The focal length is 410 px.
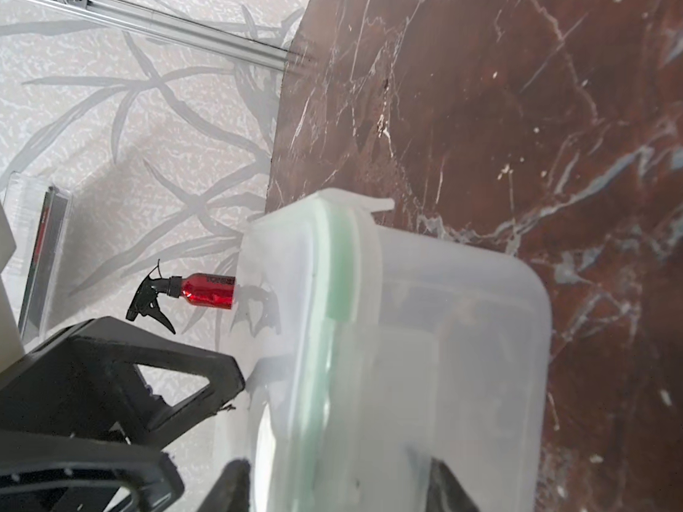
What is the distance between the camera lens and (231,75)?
796mm

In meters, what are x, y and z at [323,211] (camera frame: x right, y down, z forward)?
(-0.005, -0.010, 0.099)

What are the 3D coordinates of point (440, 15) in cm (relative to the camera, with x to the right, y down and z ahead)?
(5.0, -11.5, 21.0)

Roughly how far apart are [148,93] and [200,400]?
2.376ft

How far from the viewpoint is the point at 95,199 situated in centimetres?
72.2

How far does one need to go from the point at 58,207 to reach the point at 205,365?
2.030 feet

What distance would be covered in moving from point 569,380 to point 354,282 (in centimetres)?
6.9

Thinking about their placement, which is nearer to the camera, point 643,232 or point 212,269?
point 643,232

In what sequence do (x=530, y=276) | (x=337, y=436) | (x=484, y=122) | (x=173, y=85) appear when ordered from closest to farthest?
1. (x=337, y=436)
2. (x=530, y=276)
3. (x=484, y=122)
4. (x=173, y=85)

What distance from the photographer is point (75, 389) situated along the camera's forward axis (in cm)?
18.3

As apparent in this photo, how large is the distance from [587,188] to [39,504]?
7.91 inches

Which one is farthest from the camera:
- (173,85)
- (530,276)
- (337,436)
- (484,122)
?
(173,85)

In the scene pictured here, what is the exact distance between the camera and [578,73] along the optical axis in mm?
125

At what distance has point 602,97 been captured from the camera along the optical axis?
0.12 meters

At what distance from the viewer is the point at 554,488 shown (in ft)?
0.38

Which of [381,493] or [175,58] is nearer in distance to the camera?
[381,493]

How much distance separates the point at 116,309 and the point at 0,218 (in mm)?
648

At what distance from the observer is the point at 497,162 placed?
0.15 metres

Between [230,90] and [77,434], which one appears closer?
[77,434]

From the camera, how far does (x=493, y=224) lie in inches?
6.04

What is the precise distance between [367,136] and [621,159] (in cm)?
19.7

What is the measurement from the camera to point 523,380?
120 millimetres

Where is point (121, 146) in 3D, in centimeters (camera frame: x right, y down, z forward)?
(-39.9, -18.5, 73.5)
